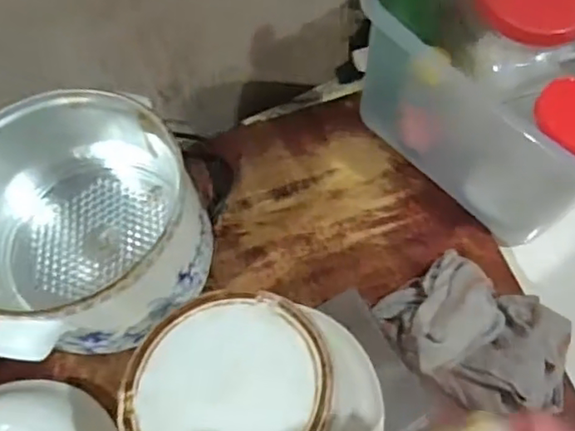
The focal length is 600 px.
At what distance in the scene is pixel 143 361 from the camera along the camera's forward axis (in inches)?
20.03

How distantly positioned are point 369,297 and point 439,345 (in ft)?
0.359

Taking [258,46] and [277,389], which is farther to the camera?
[258,46]

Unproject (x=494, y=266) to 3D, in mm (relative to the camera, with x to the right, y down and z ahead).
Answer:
(235, 58, 651)

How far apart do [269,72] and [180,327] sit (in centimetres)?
44.0

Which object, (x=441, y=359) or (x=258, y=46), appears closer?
(x=441, y=359)

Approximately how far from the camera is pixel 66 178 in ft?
2.279

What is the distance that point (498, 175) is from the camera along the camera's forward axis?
24.45 inches

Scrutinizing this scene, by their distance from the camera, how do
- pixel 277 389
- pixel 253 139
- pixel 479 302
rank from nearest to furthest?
pixel 277 389 < pixel 479 302 < pixel 253 139

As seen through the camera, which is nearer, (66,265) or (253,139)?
(66,265)

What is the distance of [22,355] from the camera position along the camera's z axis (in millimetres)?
535

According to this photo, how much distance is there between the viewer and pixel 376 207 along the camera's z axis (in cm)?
70.7

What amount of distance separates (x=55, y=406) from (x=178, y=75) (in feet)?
1.409

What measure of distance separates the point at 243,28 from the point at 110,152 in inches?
9.89

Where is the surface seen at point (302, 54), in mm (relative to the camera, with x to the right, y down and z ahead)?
(22, -220, 831)

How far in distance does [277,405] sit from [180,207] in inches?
7.98

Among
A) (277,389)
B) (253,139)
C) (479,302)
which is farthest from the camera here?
(253,139)

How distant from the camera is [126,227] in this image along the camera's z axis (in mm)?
673

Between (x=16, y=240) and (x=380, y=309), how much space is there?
0.392m

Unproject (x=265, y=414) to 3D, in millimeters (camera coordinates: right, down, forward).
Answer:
(-16, 156, 467)

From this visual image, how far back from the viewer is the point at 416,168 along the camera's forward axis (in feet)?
2.330

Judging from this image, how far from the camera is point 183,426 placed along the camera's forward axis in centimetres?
46.9

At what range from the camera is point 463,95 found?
1.958 ft
